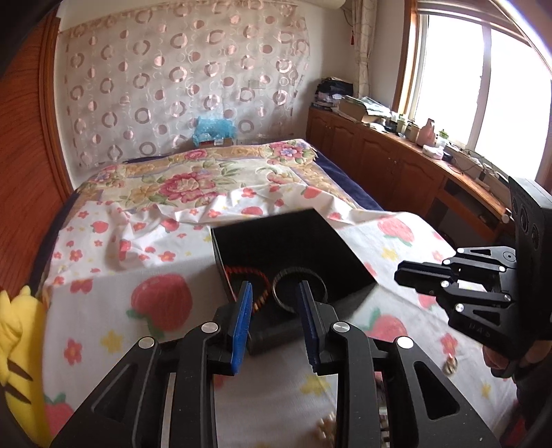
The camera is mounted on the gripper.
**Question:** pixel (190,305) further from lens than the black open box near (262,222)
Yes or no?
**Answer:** no

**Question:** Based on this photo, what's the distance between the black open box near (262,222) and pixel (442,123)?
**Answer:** 188.5 centimeters

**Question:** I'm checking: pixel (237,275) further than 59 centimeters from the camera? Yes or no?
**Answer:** no

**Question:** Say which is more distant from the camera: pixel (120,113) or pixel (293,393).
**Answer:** pixel (120,113)

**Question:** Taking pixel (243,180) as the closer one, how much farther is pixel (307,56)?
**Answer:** 51.4 centimeters

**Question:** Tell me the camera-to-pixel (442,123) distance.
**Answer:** 115.5 centimeters

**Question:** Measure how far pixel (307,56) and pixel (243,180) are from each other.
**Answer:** 161.7 centimeters

